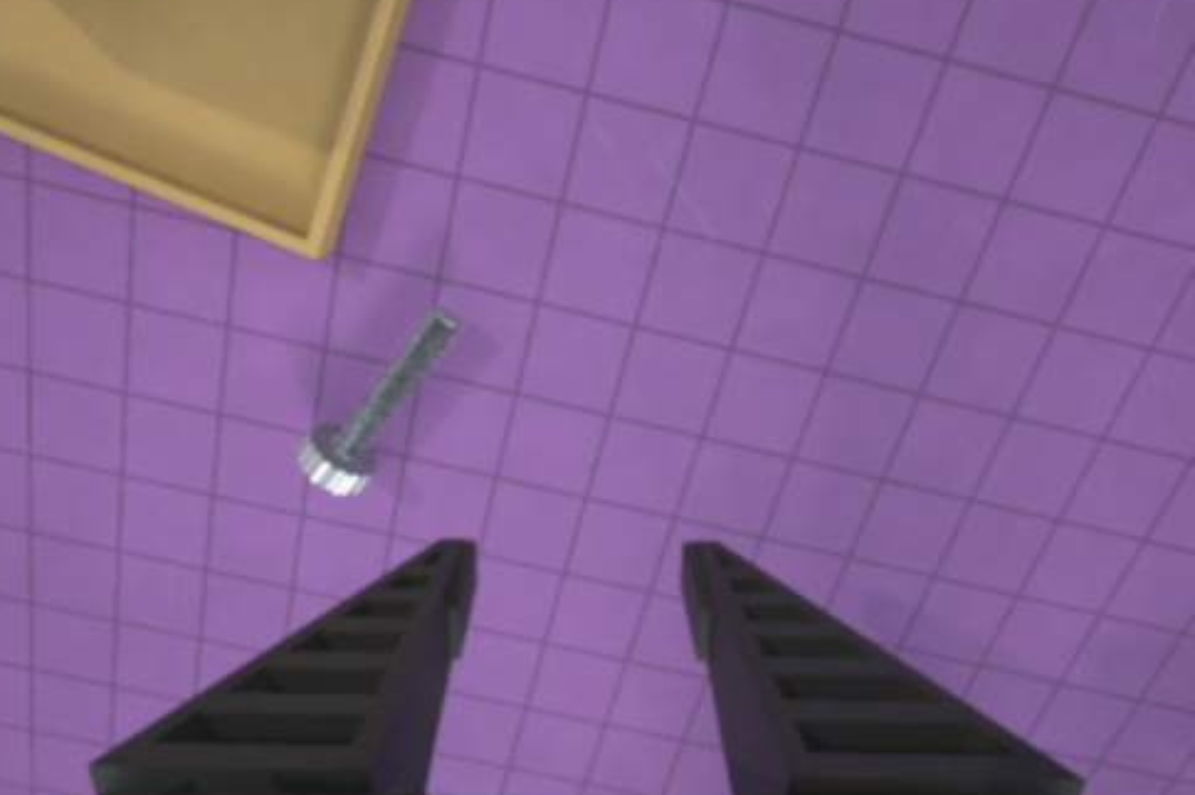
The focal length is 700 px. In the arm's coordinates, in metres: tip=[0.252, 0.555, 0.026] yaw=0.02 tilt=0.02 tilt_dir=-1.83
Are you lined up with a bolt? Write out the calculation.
Bolt: at (346, 448)
Where the gripper would land: (580, 392)
Offset right in the image ≈ -0.071 m
Offset up in the image ≈ -0.013 m
Image right, in the arm's axes = (cos(yaw), sin(yaw)) = (cos(0.02), sin(0.02)) = (1.000, 0.020)
Image up, in the arm's axes = (-sin(yaw), cos(yaw)) = (-0.020, 1.000)
Move = offset right × image right + offset up × image up = -0.071 × (1.000, 0.020) + (-0.013) × (-0.020, 1.000) = (-0.071, -0.014) m
Goal = tip + move = (0.252, 0.555) + (-0.071, -0.014) = (0.181, 0.541) m
Length of the move = √((-0.071)² + (-0.014)²) = 0.072 m
Lined up (within 0.02 m)? 0.072 ≥ 0.02, so no
